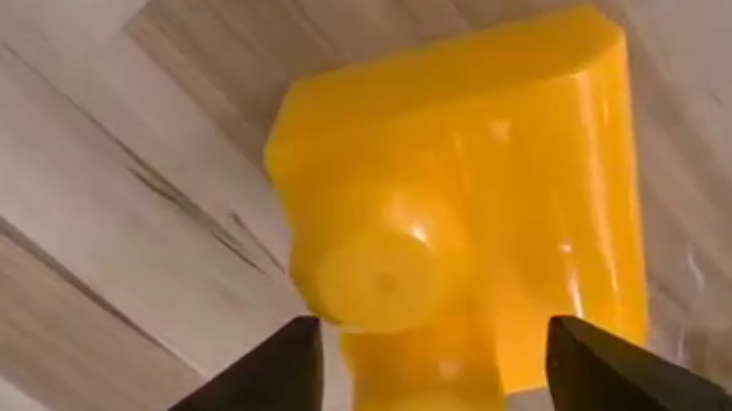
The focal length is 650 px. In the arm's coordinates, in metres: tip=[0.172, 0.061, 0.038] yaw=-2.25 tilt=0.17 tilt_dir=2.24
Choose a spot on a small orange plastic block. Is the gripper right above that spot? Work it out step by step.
Small orange plastic block: at (447, 152)
Spot straight below the gripper: (445, 332)
Error right in the picture ~ 0.000 m
Error up in the picture ~ 0.029 m
Picture right, in the arm's axes = (cos(yaw), sin(yaw)) = (cos(-2.25), sin(-2.25)) = (-0.628, -0.778)
Picture up, in the arm's axes = (-sin(yaw), cos(yaw)) = (0.778, -0.628)
Move = error right * picture right + error up * picture up = 0.000 * (-0.628, -0.778) + 0.029 * (0.778, -0.628) = (0.023, -0.018) m
New position = tip + move = (0.172, 0.061) + (0.023, -0.018) = (0.195, 0.043) m
Length of the move = sqrt(0.023**2 + (-0.018)**2) = 0.029 m
Lined up (within 0.02 m)? 0.029 >= 0.02, so no
